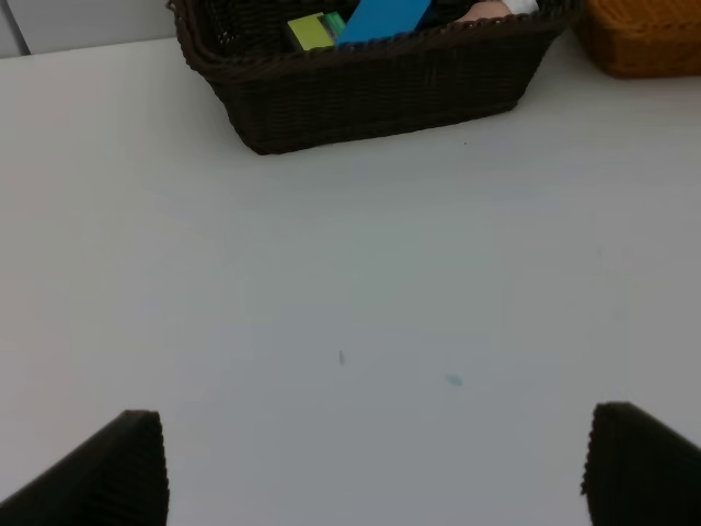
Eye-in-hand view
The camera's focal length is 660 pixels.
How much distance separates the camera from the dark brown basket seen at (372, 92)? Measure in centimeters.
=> 49.0
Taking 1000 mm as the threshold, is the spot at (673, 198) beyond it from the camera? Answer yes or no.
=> No
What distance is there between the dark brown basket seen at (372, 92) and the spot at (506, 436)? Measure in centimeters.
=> 26.0
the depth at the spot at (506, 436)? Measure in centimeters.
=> 38.2
